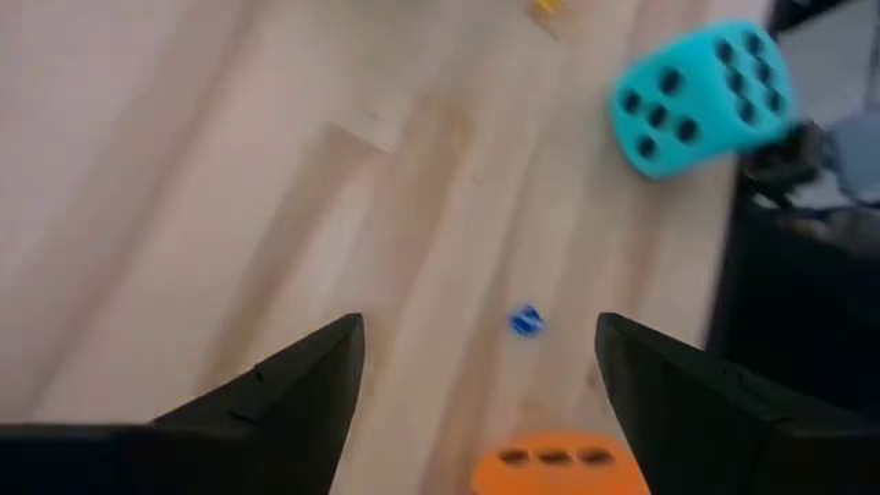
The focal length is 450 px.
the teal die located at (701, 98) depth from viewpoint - 26.7 cm
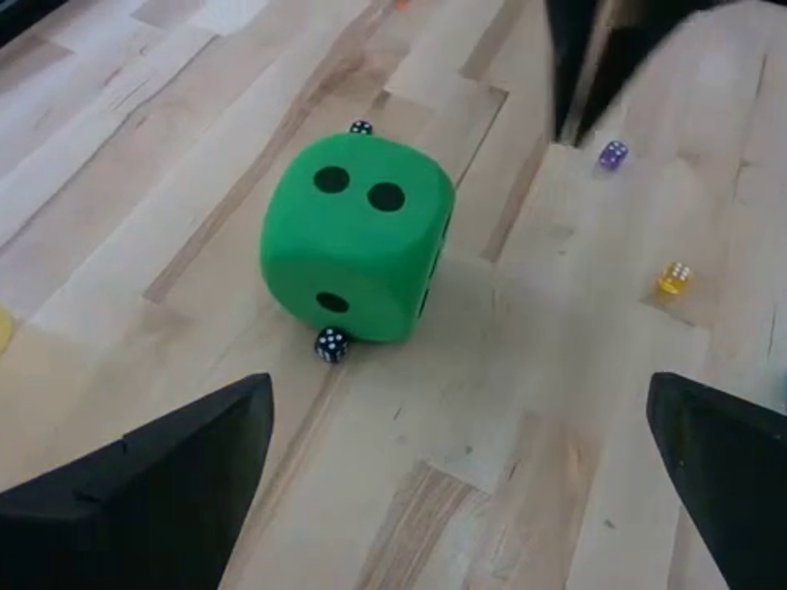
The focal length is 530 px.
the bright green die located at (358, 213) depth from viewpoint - 23.5 cm
